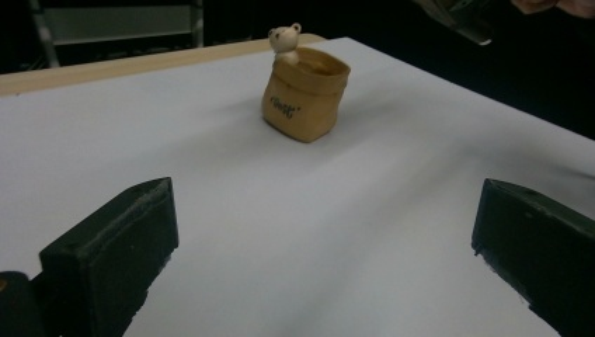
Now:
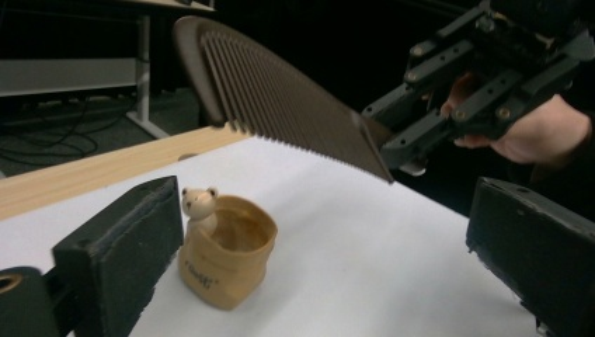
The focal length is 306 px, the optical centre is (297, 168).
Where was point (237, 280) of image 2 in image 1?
[316, 107]
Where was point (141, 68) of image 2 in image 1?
[195, 14]
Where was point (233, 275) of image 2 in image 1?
[313, 101]
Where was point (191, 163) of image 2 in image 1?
[260, 55]
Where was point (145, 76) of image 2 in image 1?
[199, 23]
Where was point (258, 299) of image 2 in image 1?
[331, 141]
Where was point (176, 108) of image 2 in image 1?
hidden
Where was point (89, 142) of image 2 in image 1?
hidden
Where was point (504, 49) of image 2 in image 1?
out of view
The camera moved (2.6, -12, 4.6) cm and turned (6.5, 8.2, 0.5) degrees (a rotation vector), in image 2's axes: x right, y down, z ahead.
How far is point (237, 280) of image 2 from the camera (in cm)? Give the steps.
Same point in image 1: (316, 107)
Lens distortion: small
Corrected for the turn = (316, 107) rotated by (-6.5, -8.2, -0.5) degrees = (272, 142)
Shift in y = 142 − 280 = -138 px
Pixels from centre = 142 − 168 = -26 px
Depth = (focal length × move down − pixels from centre × move ahead) / shift = (306 × (-12) − (-26) × 4.6) / (-138) = (-3672 − (-119.6)) / (-138) = -3552.4 / (-138) = 25.7 cm
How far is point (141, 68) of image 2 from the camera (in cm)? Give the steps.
Same point in image 1: (195, 14)
Lens distortion: small
Corrected for the turn = (195, 14) rotated by (-6.5, -8.2, -0.5) degrees = (149, 49)
Shift in y = 49 − 68 = -19 px
Pixels from centre = 49 − 168 = -119 px
Depth = (focal length × move down − pixels from centre × move ahead) / shift = (306 × (-12) − (-119) × 4.6) / (-19) = (-3672 − (-547.4)) / (-19) = -3124.6 / (-19) = 164.5 cm
